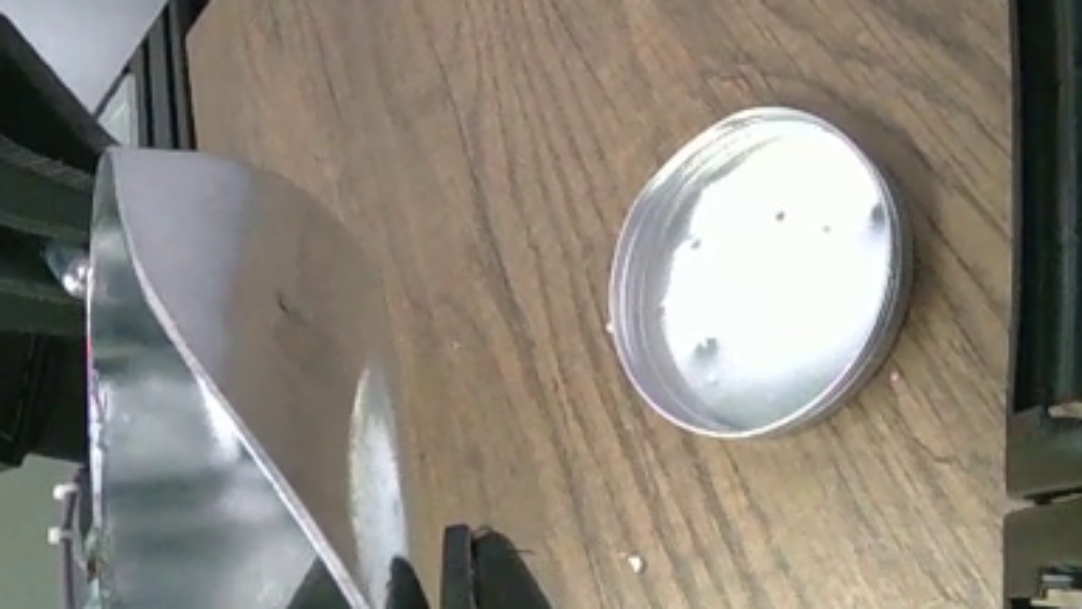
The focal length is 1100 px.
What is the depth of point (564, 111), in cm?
37.6
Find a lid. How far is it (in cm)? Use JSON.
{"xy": [762, 249], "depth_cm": 29.2}
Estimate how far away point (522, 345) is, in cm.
35.9
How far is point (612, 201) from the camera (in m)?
0.35
